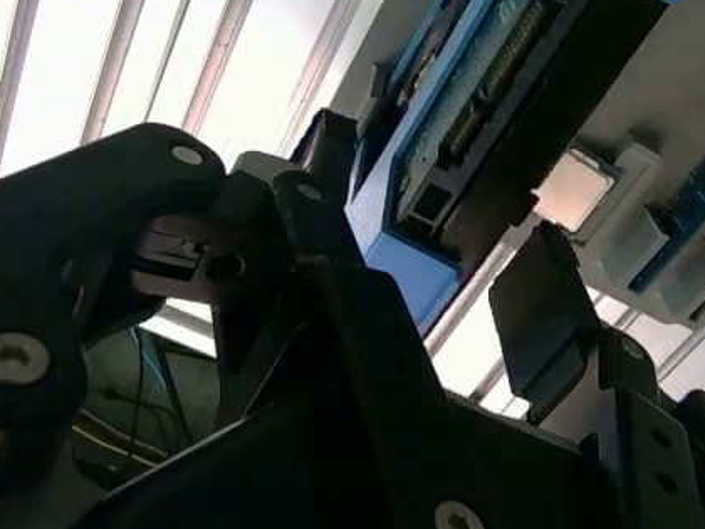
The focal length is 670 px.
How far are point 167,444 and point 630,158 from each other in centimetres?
156.2

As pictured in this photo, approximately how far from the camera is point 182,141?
4.15 inches

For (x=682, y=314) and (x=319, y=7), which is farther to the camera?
(x=682, y=314)

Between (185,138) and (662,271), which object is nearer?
(185,138)

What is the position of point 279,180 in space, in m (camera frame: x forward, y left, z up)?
(0.113, 0.012, 0.014)

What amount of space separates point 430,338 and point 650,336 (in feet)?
0.39

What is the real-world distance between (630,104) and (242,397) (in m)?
0.24

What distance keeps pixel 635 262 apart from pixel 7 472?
277 mm

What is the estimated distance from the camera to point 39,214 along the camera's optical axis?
0.08 meters

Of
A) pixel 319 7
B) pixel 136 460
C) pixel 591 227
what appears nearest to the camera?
pixel 319 7

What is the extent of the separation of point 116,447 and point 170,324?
1427 mm

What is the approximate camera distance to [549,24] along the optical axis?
0.12 meters

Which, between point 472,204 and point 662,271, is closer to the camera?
point 472,204

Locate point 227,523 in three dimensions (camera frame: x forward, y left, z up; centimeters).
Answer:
(6.4, 1.2, -2.4)

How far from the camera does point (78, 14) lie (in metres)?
0.28

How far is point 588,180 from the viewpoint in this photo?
28.3cm

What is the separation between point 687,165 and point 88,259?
0.902ft

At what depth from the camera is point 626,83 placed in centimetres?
26.8

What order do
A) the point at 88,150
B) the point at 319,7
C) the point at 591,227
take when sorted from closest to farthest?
the point at 88,150, the point at 319,7, the point at 591,227

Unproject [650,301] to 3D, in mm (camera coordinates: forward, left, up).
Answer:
(325, -149, -18)

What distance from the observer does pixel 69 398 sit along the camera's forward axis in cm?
6.5

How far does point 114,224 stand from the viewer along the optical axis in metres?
0.09

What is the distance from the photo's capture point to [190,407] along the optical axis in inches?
62.78
